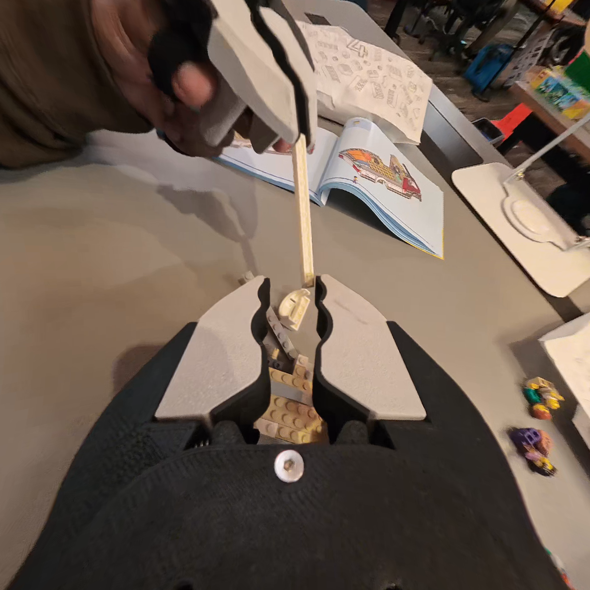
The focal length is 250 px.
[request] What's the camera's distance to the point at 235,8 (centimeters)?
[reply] 11.7 centimeters
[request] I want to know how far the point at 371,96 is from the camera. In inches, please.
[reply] 13.0 inches
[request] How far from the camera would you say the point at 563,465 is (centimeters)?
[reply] 22.5 centimeters
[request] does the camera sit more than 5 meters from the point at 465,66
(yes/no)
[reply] no
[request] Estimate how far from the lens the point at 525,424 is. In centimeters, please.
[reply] 23.3 centimeters
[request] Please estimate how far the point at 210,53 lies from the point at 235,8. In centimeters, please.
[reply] 2.6 centimeters
